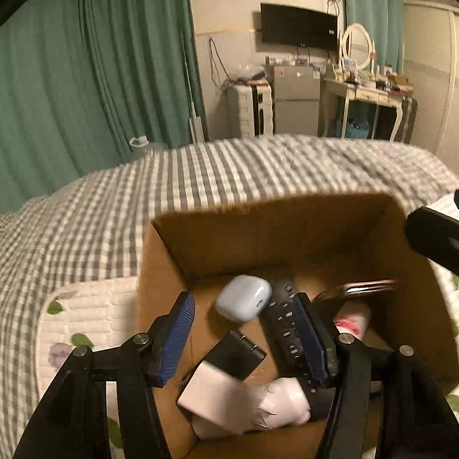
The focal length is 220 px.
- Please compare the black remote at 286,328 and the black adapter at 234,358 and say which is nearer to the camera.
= black adapter
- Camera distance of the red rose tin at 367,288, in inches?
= 6.6
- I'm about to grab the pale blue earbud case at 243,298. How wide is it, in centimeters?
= 4.0
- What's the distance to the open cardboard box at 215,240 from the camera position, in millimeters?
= 185
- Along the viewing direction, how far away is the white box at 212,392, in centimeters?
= 12.9
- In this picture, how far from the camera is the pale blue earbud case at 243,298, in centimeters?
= 18.9
